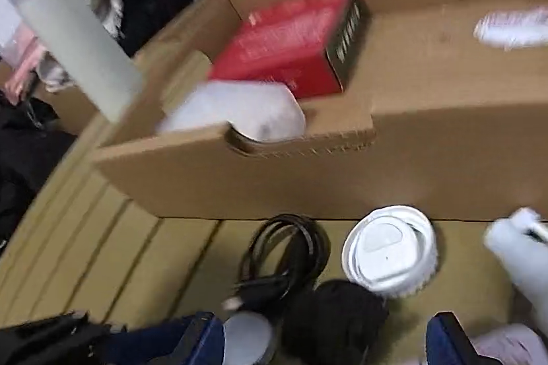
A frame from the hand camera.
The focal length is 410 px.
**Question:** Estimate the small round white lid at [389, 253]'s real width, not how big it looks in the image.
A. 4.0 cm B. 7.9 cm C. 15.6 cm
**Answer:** A.

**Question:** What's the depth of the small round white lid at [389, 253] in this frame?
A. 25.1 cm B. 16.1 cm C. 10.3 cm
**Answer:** B.

